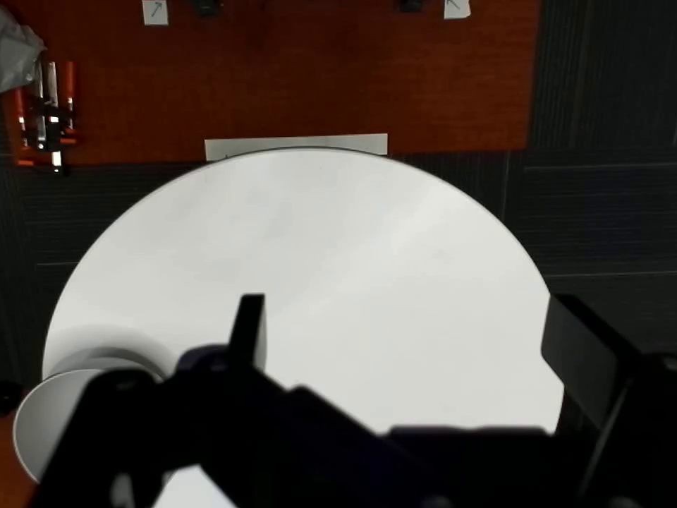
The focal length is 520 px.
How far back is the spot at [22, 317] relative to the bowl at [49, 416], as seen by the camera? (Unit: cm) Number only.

78

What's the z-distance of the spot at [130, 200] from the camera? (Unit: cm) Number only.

125

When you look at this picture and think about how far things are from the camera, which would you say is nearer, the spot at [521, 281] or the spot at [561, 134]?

spot at [521, 281]

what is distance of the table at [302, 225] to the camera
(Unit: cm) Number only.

54

